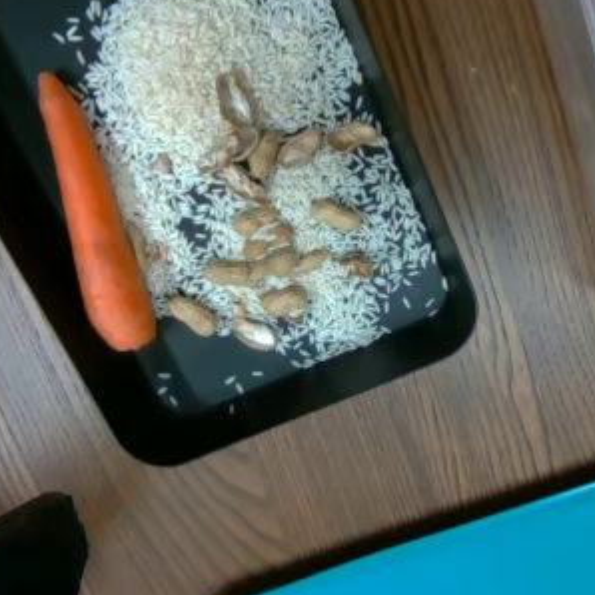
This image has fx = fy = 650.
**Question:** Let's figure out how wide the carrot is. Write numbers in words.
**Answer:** twenty-two millimetres

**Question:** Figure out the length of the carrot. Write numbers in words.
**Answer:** one hundred thirty-three millimetres

